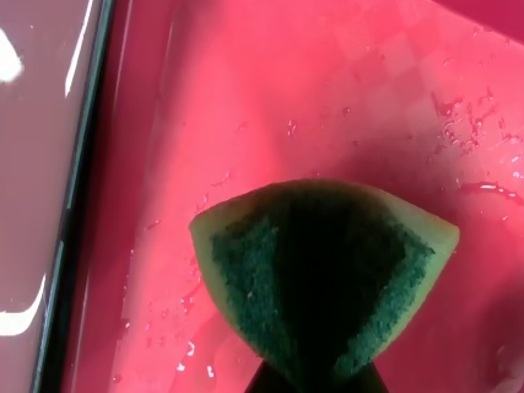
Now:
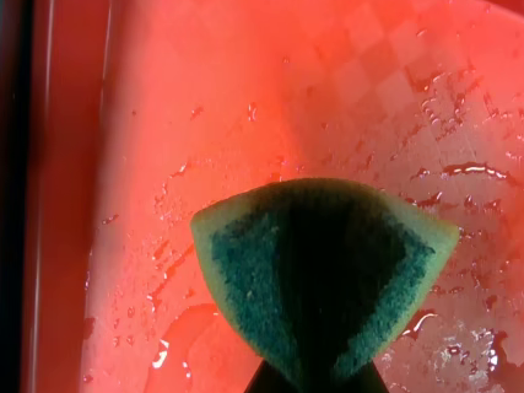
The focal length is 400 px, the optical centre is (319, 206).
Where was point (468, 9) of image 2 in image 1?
[490, 42]
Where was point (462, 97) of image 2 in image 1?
[479, 121]
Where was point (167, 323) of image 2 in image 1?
[197, 326]
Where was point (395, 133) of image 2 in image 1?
[419, 152]
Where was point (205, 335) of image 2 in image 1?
[231, 338]
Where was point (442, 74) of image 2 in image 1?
[463, 100]
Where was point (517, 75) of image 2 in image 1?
out of view
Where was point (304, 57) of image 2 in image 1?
[343, 79]
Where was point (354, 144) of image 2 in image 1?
[381, 161]
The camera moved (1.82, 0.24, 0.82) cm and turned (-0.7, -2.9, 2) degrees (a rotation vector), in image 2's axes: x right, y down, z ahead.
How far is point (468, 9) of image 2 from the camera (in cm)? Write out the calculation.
Same point in image 1: (490, 42)
Lens distortion: small
Without the rotation = (490, 42) rotated by (0.7, 2.9, -2) degrees = (509, 26)
Shift in x = 509 - 468 = 41 px
Pixels from centre = 509 - 319 = 190 px
Depth = (focal length × move right - pixels from centre × move ahead) / shift = (400 × 1.82 - 190 × 0.82) / 41 = (728 - 155.8) / 41 = 572.2 / 41 = 14.0 cm
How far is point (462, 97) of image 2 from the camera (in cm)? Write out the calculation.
Same point in image 1: (479, 121)
Lens distortion: small
Without the rotation = (479, 121) rotated by (0.7, 2.9, -2) degrees = (500, 108)
Shift in x = 500 - 462 = 38 px
Pixels from centre = 500 - 319 = 181 px
Depth = (focal length × move right - pixels from centre × move ahead) / shift = (400 × 1.82 - 181 × 0.82) / 38 = (728 - 148.42) / 38 = 579.58 / 38 = 15.3 cm
